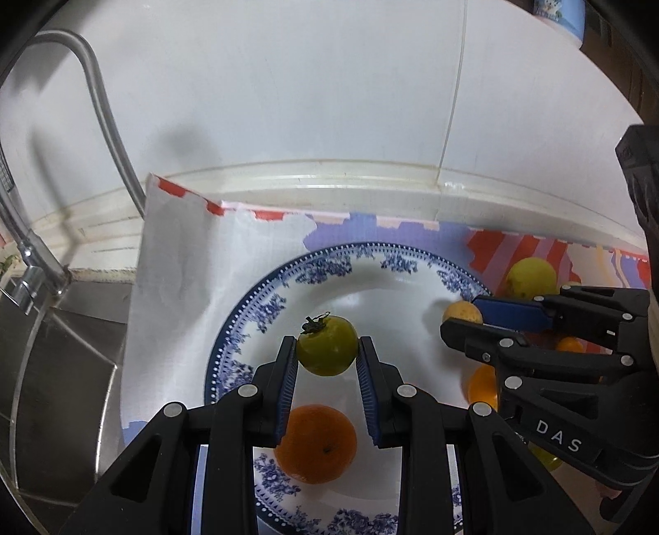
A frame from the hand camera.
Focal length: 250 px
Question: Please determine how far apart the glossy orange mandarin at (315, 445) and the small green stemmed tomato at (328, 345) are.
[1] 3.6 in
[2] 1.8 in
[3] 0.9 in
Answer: 2

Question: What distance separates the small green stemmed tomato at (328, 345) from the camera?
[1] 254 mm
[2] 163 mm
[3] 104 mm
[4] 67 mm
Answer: 3

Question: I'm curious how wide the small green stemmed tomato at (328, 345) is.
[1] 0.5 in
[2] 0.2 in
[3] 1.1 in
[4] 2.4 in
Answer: 3

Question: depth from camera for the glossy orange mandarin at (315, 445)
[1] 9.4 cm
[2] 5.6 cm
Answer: 1

